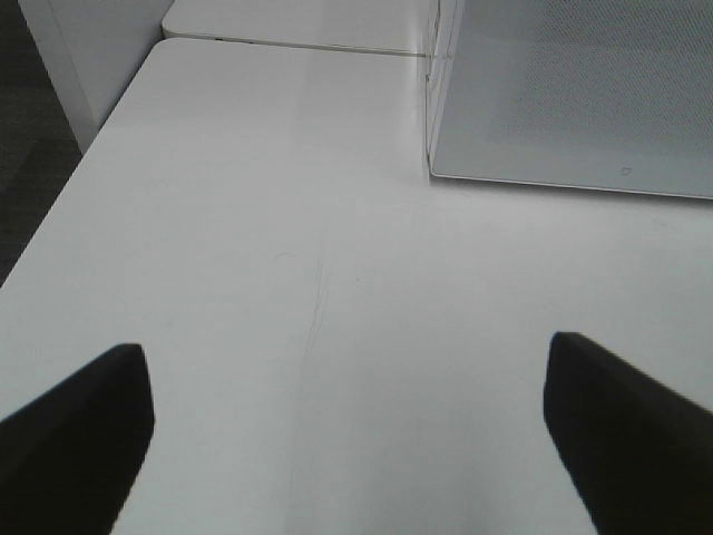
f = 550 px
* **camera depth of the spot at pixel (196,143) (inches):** 22.5
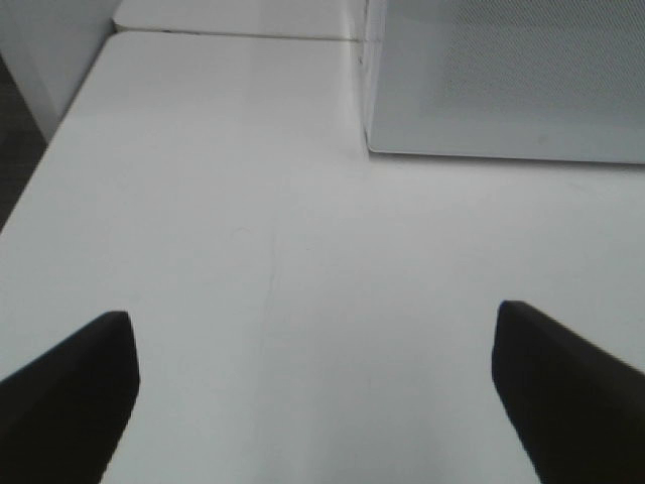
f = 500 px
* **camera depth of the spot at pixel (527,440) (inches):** 4.2
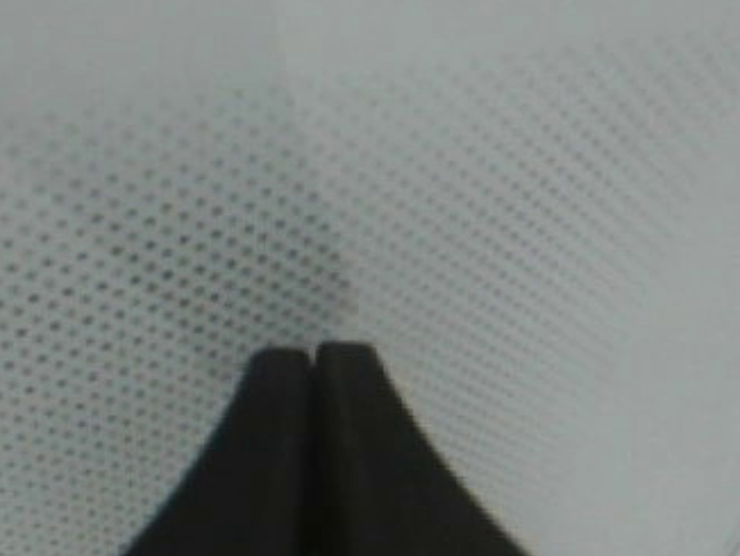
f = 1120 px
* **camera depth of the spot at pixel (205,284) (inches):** 4.8
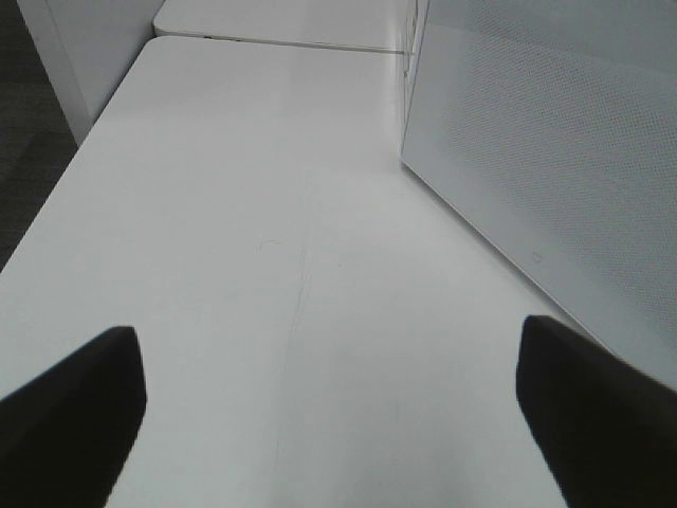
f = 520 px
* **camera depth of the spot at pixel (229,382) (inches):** 15.1
